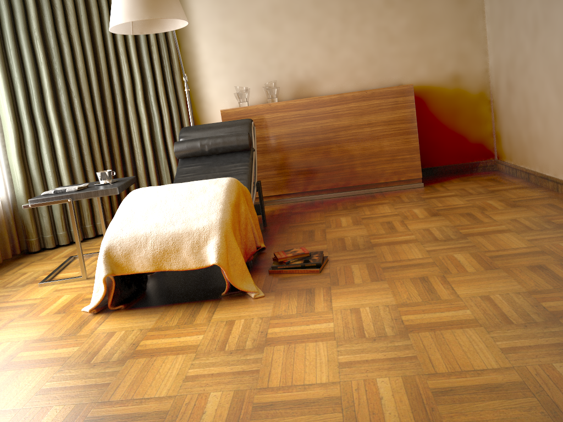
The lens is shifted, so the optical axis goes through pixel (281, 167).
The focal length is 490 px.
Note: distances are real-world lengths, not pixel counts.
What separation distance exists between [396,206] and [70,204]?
2251 mm

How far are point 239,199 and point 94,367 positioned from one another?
1103mm

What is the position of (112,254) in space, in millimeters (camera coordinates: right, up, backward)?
(-783, -406, -2258)

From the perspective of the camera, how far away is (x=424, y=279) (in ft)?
7.24

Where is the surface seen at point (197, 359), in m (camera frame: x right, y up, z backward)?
(-0.31, -0.69, -1.76)

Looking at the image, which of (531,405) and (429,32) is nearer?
(531,405)

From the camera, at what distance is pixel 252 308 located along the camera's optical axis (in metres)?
2.14

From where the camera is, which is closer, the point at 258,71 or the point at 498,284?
the point at 498,284

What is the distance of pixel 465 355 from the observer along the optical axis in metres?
1.55

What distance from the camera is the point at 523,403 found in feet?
4.23

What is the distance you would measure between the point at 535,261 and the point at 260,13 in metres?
3.27

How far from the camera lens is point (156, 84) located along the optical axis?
4.34 metres

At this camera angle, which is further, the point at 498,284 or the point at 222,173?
the point at 222,173

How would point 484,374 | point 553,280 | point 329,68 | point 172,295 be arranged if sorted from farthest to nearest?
point 329,68 > point 172,295 > point 553,280 > point 484,374

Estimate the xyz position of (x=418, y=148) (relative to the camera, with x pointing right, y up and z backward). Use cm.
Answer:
(118, 16, -419)

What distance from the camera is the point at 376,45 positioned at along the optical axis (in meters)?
4.52

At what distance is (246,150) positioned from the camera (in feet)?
11.8

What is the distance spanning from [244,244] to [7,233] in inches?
81.1

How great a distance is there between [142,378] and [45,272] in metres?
1.81

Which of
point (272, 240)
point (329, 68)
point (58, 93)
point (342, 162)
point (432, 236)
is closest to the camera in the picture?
point (432, 236)

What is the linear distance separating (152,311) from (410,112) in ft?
9.14

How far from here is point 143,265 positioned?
7.34 feet

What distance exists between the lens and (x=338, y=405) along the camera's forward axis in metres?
1.39
